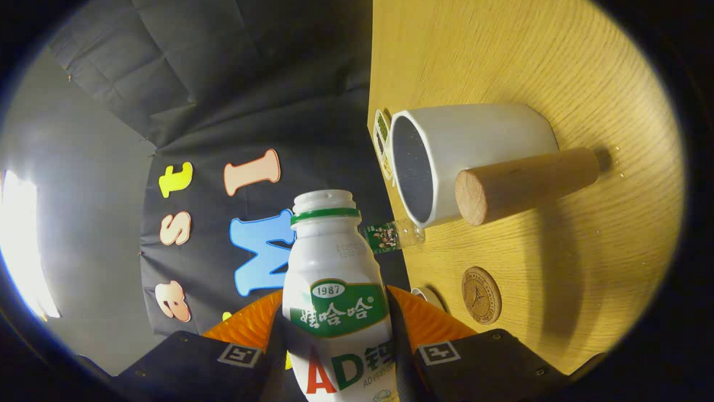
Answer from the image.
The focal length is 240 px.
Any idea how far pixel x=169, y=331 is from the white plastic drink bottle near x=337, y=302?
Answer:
123.9 cm
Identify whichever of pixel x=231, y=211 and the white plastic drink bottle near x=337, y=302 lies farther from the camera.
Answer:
pixel x=231, y=211
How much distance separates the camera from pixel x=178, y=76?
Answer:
60.7 cm
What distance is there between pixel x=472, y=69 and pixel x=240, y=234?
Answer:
93.8 cm
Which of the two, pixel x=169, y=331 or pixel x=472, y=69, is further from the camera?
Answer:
pixel x=169, y=331
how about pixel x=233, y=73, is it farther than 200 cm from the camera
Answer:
no
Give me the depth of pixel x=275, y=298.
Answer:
11.5 cm
